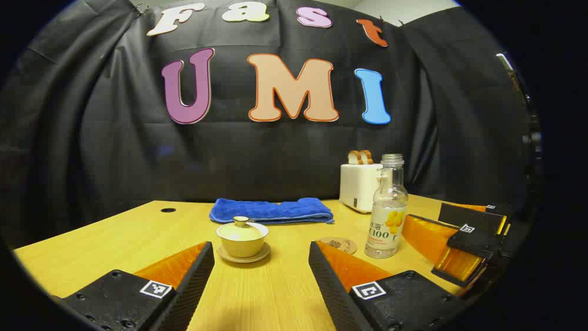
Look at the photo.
Of the pair the surface at (255,131) and the teacup at (242,241), the one farther out is the surface at (255,131).
The picture puts the folded blue towel at (270,210) at a depth of 46.7 centimeters.
The camera sees the surface at (350,43) at a depth of 68.8 centimeters.
